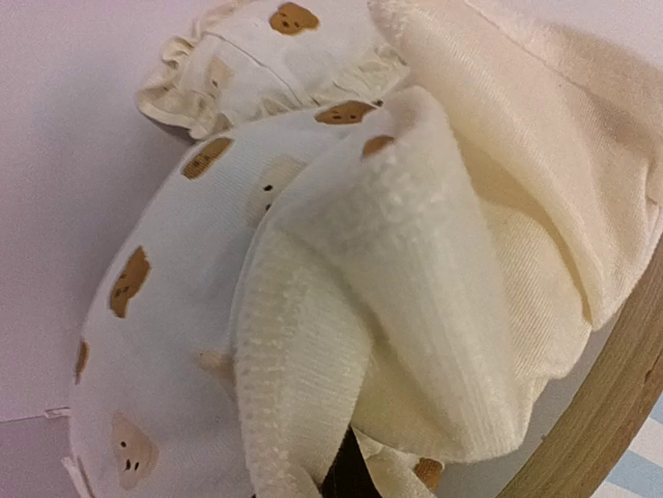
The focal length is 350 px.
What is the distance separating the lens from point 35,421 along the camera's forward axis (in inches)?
12.38

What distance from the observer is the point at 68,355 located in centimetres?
31.6

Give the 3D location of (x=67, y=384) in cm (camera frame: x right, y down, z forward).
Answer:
(-31.3, 17.3, 33.3)

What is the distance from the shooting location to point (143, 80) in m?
0.237

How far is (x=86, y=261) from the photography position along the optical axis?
285mm

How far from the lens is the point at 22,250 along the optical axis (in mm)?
222

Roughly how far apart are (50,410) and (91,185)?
0.318 meters

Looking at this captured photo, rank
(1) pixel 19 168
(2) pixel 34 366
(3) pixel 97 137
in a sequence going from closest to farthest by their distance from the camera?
(1) pixel 19 168 < (3) pixel 97 137 < (2) pixel 34 366

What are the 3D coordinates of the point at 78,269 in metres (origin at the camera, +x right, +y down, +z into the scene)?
(-0.231, 0.025, 0.280)

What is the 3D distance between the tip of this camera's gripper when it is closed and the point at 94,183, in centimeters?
27.1

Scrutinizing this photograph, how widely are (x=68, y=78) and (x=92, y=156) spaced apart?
0.070m

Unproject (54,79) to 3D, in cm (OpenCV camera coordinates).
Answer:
(-18.7, -11.5, 17.9)

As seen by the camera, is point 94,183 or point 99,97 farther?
point 94,183

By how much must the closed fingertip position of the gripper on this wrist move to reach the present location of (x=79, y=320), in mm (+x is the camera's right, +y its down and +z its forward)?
(-257, 29, 215)

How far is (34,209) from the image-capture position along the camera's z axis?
0.217m

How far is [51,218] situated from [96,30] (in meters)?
0.154

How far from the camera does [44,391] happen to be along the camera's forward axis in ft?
0.998

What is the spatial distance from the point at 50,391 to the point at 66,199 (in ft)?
0.836

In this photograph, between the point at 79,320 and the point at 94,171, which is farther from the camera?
the point at 79,320

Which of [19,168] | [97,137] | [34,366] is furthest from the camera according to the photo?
[34,366]

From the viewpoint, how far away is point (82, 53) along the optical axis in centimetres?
18.5

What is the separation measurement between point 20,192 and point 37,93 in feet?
0.253

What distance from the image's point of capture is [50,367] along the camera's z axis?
299 mm

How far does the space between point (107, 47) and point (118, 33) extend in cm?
1.3

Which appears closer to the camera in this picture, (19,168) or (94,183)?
(19,168)

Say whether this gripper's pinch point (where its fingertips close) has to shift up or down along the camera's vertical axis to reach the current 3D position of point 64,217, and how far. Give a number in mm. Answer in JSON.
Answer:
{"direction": "up", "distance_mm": 75}
